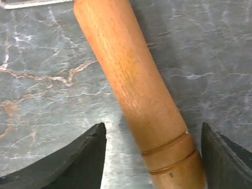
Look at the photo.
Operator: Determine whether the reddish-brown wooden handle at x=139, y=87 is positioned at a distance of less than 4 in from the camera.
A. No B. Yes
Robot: A
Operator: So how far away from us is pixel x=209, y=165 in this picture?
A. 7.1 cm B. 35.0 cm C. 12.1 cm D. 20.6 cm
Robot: C
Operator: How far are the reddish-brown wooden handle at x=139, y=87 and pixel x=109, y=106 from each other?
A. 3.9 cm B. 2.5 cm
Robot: A
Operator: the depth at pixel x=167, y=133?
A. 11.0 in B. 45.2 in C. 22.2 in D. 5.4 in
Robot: D
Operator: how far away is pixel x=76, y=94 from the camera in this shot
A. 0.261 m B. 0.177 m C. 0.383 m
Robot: B
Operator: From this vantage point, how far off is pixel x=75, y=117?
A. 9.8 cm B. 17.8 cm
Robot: B
